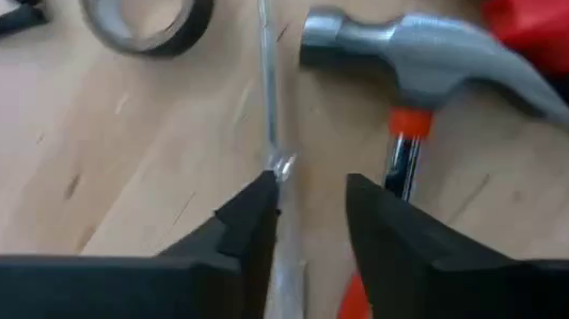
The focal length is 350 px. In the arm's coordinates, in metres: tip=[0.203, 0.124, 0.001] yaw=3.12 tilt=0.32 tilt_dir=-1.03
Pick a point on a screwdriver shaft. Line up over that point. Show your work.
Screwdriver shaft: at (267, 74)
Spot straight below the gripper: (313, 181)
Offset right in the picture: about -0.016 m
Offset up in the picture: about 0.038 m
Picture right, in the arm's axes = (cos(yaw), sin(yaw)) = (cos(3.12), sin(3.12)) = (-1.000, 0.022)
Picture up, in the arm's axes = (-sin(yaw), cos(yaw)) = (-0.022, -1.000)
Move = offset right * picture right + offset up * picture up = -0.016 * (-1.000, 0.022) + 0.038 * (-0.022, -1.000) = (0.015, -0.038) m
Goal = tip + move = (0.203, 0.124) + (0.015, -0.038) = (0.218, 0.086) m
Distance to move = sqrt(0.015^2 + (-0.038)^2) = 0.041 m
Lined up to begin with (within 0.02 m)? 0.041 >= 0.02, so no
